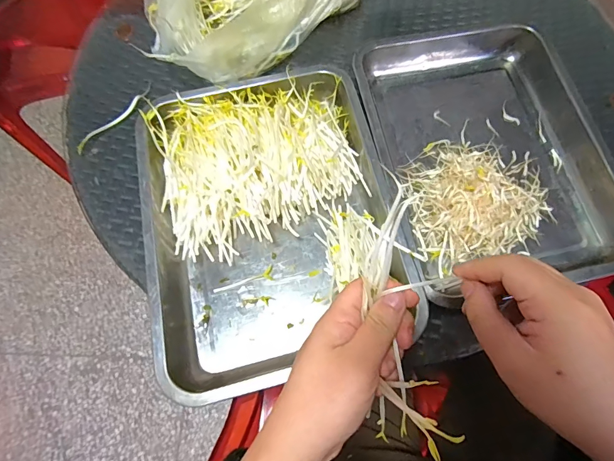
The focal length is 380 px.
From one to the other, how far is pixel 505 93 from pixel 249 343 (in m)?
0.453

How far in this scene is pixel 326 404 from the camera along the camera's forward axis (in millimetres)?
226

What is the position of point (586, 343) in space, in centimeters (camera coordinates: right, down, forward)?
(15.1, 6.1, 19.1)

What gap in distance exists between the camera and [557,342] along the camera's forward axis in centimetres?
19.8

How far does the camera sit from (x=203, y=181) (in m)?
0.411

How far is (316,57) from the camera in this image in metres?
0.538

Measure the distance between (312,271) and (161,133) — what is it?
0.240 meters

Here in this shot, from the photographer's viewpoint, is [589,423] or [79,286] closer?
[589,423]

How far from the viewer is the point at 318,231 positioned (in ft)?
1.432

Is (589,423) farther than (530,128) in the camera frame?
No

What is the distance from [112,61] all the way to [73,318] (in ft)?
2.661

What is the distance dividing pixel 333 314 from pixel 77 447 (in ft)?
3.450

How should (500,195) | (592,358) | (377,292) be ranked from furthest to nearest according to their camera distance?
1. (500,195)
2. (377,292)
3. (592,358)

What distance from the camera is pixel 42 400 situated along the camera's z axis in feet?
3.397

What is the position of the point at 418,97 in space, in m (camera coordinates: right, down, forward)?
(0.150, -0.178, 0.496)

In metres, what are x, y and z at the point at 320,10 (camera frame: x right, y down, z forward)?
(0.020, -0.296, 0.511)

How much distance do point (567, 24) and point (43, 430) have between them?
140.1 centimetres

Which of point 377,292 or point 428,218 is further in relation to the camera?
point 428,218

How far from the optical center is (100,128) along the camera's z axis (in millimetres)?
504

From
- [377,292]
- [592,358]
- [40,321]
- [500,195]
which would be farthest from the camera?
[40,321]

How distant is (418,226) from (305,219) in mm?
131

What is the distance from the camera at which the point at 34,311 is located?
43.95 inches

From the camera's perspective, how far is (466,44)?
0.487 metres
